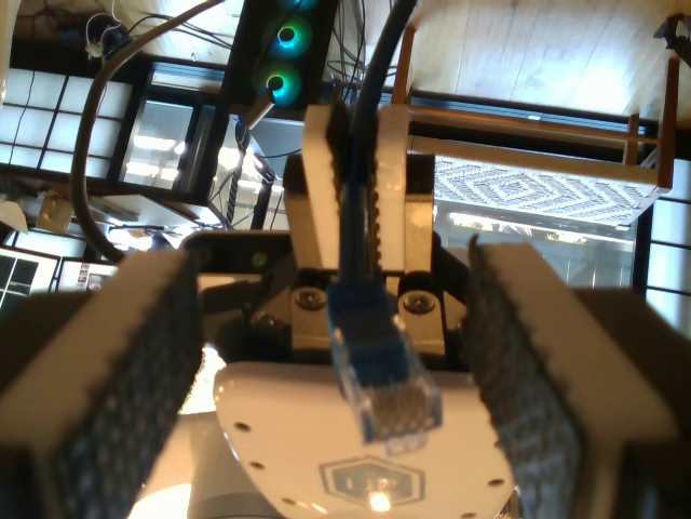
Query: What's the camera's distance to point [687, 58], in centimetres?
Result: I'd say 177.3 centimetres.
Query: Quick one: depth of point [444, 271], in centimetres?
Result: Point [444, 271] sits about 18.1 centimetres away.
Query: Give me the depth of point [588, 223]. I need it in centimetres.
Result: 237.2 centimetres, roughly.
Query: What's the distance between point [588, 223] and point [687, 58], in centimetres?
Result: About 72.2 centimetres, straight-line.
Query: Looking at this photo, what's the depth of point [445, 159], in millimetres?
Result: Close to 2009 millimetres.
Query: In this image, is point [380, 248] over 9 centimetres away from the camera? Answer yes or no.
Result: Yes
